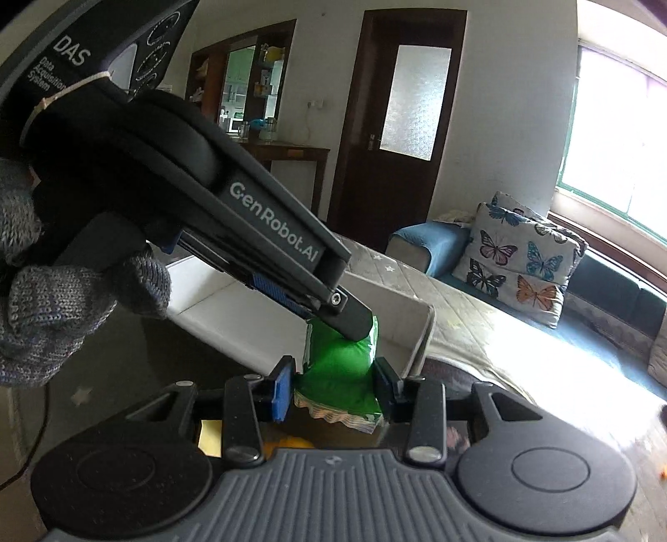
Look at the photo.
[request] Work out which of point [456, 280] and point [316, 123] is closer to the camera.
[reply] Point [456, 280].
[request] Work out which of point [528, 223] and point [208, 379] is closer to the camera.
[reply] Point [208, 379].
[request] Work out which of point [374, 92] and point [142, 517] is closer to the camera.
[reply] Point [142, 517].
[request] Along the viewing direction, how far away is point [520, 284]?
[reply] Roughly 1.31 meters.
